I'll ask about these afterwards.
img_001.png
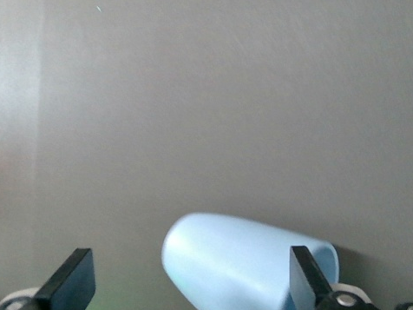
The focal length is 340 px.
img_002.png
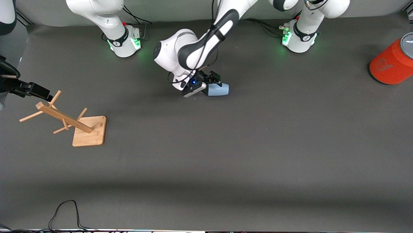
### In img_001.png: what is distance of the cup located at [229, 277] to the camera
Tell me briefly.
Around 18.8 centimetres.

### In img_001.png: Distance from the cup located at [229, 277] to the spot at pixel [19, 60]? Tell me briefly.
It's about 49.5 centimetres.

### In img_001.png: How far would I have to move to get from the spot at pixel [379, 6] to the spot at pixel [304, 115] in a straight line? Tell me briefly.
Best guess: 8.3 centimetres.

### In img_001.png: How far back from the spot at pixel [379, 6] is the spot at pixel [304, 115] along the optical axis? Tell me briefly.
The spot at pixel [304, 115] is farther by 3.4 centimetres.

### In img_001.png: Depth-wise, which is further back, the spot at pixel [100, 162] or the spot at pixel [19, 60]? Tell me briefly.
The spot at pixel [19, 60] is further away.

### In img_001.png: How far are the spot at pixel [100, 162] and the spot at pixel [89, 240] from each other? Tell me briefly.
9.7 centimetres or so.

